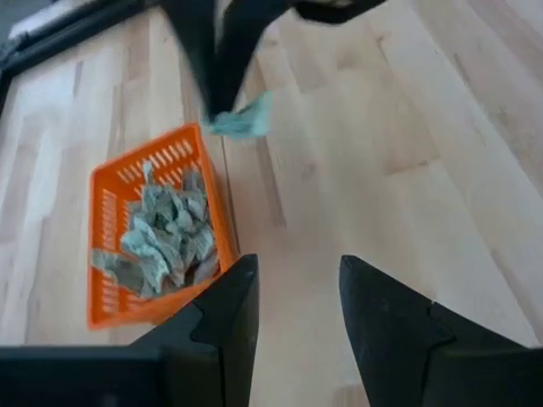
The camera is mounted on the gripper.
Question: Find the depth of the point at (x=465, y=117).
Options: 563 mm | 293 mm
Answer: 293 mm

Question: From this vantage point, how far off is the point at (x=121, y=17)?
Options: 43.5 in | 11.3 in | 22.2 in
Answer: 22.2 in

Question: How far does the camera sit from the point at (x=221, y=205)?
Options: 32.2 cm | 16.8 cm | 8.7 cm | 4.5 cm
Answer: 32.2 cm

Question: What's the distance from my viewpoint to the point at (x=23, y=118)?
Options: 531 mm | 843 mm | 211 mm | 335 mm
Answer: 531 mm

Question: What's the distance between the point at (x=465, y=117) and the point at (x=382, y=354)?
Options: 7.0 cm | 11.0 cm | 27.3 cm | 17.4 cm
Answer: 27.3 cm

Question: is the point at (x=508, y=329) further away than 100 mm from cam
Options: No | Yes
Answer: Yes

